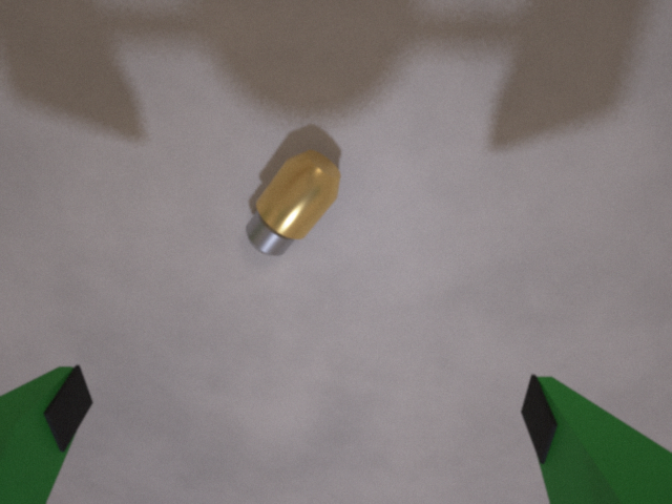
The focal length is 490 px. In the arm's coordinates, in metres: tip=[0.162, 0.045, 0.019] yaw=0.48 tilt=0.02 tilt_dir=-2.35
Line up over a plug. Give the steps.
Plug: at (293, 202)
Spot straight below the gripper: (326, 223)
Error right in the image ≈ -0.010 m
Error up in the image ≈ 0.020 m
Image right, in the arm's axes = (cos(yaw), sin(yaw)) = (cos(0.48), sin(0.48)) = (0.887, 0.462)
Image up, in the arm's axes = (-sin(yaw), cos(yaw)) = (-0.462, 0.887)
Move = error right × image right + error up × image up = -0.010 × (0.887, 0.462) + 0.020 × (-0.462, 0.887) = (-0.018, 0.013) m
New position = tip + move = (0.162, 0.045) + (-0.018, 0.013) = (0.144, 0.058) m
Distance to move = √((-0.018)² + 0.013²) = 0.022 m
Lined up before moving (within 0.02 m)? 0.022 ≥ 0.02, so no
